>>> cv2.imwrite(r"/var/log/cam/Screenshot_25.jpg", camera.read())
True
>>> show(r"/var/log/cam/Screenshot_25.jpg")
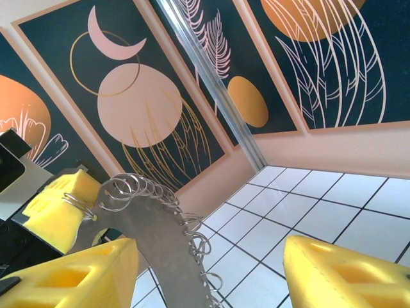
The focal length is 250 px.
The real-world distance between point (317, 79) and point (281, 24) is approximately 5.5 inches.
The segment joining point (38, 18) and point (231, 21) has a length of 19.7 inches.
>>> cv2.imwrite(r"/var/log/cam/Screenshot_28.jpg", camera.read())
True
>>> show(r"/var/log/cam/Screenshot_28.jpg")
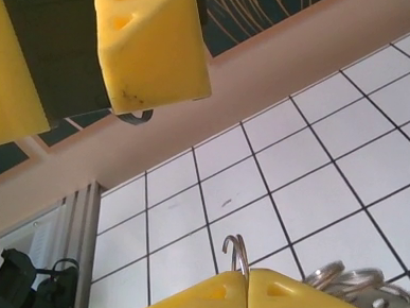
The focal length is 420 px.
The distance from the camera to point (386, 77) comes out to 25.5 inches.
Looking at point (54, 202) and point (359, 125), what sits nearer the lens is point (359, 125).
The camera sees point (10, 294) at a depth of 20.7 inches.
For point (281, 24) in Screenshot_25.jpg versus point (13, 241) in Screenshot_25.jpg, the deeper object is point (281, 24) in Screenshot_25.jpg.
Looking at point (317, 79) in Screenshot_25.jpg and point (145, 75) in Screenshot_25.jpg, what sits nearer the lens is point (317, 79) in Screenshot_25.jpg.
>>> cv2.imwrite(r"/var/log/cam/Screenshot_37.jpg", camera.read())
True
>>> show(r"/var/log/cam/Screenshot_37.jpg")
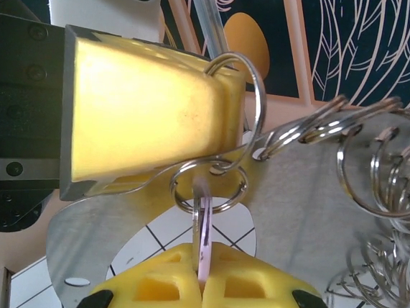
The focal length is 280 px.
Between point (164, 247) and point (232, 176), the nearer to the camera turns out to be point (232, 176).
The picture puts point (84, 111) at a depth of 2.5 inches.
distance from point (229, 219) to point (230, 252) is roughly 19.1 inches
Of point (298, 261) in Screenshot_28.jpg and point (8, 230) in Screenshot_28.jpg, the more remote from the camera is point (8, 230) in Screenshot_28.jpg.
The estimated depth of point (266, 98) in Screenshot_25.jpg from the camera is 28.1 inches.
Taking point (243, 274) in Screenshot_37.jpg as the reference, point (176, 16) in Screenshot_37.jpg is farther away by 25.1 inches.
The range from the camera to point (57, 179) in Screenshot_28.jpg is 33.3 inches.
